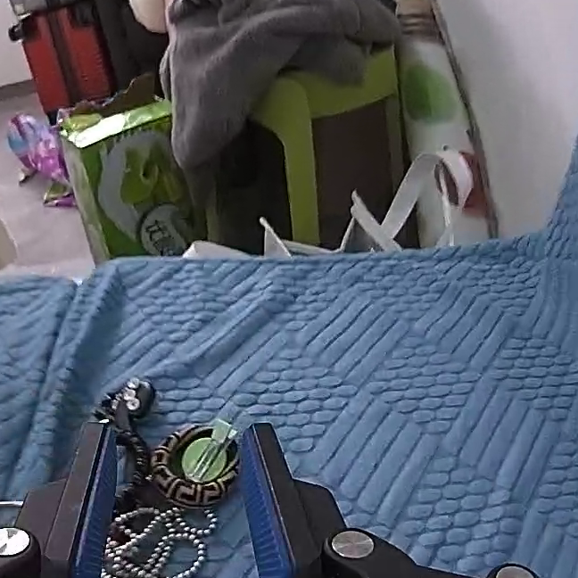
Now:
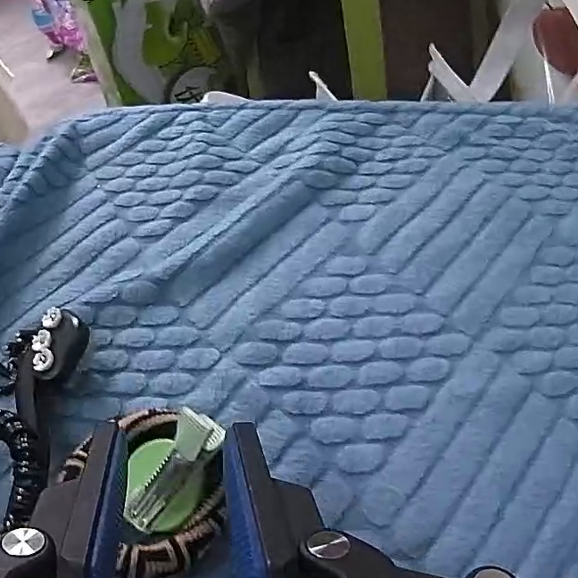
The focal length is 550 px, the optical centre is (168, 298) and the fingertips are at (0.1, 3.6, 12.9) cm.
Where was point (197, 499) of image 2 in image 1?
[226, 461]
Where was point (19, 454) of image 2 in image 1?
[132, 448]
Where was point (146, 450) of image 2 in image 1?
[194, 445]
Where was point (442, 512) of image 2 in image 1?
[345, 468]
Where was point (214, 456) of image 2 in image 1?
[232, 441]
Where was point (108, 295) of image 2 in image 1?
[159, 373]
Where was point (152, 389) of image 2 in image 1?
[190, 420]
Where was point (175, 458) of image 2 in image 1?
[213, 443]
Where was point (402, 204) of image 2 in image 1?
[321, 319]
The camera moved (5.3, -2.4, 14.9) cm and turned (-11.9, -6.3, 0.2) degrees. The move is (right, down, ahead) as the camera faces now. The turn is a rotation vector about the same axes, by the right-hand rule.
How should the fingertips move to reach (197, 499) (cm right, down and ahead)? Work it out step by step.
Same point in image 1: (226, 461)
Lens distortion: small
With the camera's turn undone = (226, 461) rotated by (11.9, 6.3, -0.2) degrees = (285, 344)
Shift in y = 344 - 499 = -155 px
Pixels from centre = 344 - 298 = 46 px
Depth = (focal length × move down - pixels from centre × move ahead) / shift = (550 × (-2.4) - 46 × 14.9) / (-155) = (-1320 - 685.4) / (-155) = -2005.4 / (-155) = 12.9 cm
Right of the camera ≈ 0.7 cm
Down from the camera ≈ 5.0 cm
From the fingertips = (right, down, depth) - fingertips = (0.7, 5.0, 12.9) - (0.1, 3.6, 12.9) = (0.6, 1.4, 0.0) cm
Between the fingers? maybe
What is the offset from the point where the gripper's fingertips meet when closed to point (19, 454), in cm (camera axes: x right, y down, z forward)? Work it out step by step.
Same point in image 1: (132, 448)
Lens distortion: significant, but it mostly cancels in the depth
With the camera's turn undone = (132, 448) rotated by (11.9, 6.3, -0.2) degrees = (193, 330)
Shift in x = 193 - 19 = 174 px
Pixels from centre = 193 - 168 = 25 px
Depth = (focal length × move right - pixels from centre × move ahead) / shift = (550 × 5.3 - 25 × 14.9) / 174 = (2915 - 372.5) / 174 = 2542.5 / 174 = 14.6 cm
Right of the camera ≈ -4.2 cm
Down from the camera ≈ 4.4 cm
From the fingertips = (right, down, depth) - fingertips = (-4.2, 4.4, 14.6) - (0.1, 3.6, 12.9) = (-4.3, 0.8, 1.7) cm
Between the fingers? no
